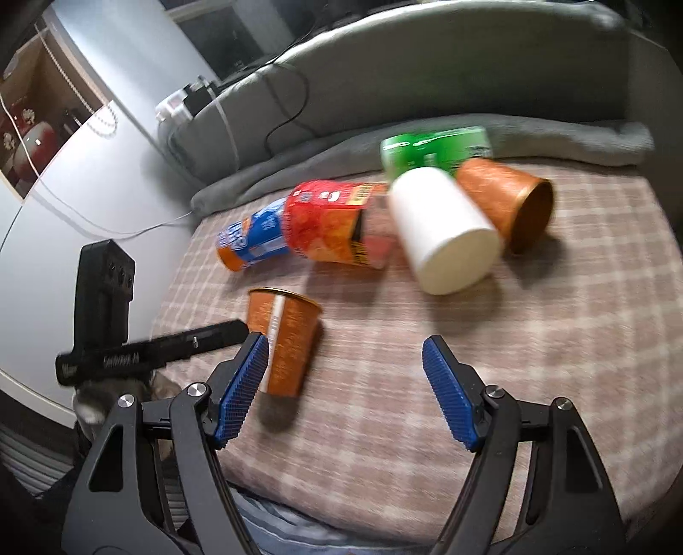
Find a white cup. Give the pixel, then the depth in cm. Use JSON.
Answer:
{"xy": [444, 231], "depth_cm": 16.6}

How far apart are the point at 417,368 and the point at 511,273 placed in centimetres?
11.6

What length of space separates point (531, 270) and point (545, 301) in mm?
33

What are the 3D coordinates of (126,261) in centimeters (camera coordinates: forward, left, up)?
(19.1, 20.9, 0.8)

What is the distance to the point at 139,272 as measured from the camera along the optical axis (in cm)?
45.7

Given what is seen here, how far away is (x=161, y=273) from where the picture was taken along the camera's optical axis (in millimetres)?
508

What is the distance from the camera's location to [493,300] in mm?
194

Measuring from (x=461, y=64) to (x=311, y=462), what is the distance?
0.446 meters

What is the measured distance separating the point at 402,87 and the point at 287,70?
0.159 m

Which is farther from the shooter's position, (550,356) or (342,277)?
(342,277)

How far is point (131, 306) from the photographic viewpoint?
1.417 feet

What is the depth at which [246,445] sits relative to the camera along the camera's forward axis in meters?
0.211

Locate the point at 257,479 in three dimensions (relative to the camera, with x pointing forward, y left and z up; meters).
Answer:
(0.185, 0.083, -0.203)

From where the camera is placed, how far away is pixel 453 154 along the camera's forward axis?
23.7 centimetres

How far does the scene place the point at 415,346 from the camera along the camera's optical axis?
0.670ft

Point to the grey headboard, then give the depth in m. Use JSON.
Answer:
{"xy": [427, 56], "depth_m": 0.223}

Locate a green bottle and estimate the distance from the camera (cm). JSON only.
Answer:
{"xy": [436, 150], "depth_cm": 24.3}

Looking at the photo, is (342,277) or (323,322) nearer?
(323,322)

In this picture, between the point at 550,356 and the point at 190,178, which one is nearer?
the point at 550,356

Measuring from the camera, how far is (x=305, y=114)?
34.4cm
